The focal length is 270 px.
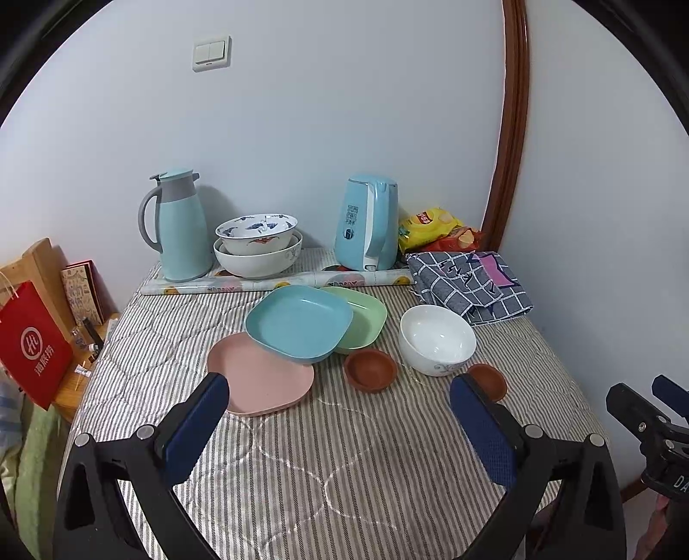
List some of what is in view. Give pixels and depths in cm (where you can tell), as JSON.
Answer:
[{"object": "red bag", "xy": [32, 345]}, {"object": "white bowl", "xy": [437, 338], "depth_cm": 41.8}, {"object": "brown bowl", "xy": [370, 369], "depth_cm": 37.7}, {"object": "green plate", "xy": [366, 319], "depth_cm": 47.5}, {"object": "table", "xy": [345, 474], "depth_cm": 25.7}]

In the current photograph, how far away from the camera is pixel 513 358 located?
16.26 inches

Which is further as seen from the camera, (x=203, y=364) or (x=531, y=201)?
(x=531, y=201)

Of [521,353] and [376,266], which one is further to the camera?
[376,266]

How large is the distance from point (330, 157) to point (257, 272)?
332 mm

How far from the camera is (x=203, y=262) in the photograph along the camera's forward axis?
546 millimetres

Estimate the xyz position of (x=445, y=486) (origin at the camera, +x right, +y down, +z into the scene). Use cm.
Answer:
(12.5, 22.4, 24.0)

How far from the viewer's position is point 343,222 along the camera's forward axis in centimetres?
56.8

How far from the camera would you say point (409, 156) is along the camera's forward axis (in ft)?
1.99

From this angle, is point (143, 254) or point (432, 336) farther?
point (143, 254)

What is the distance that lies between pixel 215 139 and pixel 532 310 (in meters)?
0.95

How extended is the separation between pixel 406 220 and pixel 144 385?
0.69 m

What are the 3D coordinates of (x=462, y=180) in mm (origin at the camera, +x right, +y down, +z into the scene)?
(357, -349, 661)

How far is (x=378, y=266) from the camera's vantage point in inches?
22.82

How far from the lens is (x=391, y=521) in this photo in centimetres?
21.0

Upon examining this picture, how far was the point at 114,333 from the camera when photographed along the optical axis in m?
0.38

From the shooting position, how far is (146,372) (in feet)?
1.09

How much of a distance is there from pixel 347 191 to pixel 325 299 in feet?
0.88
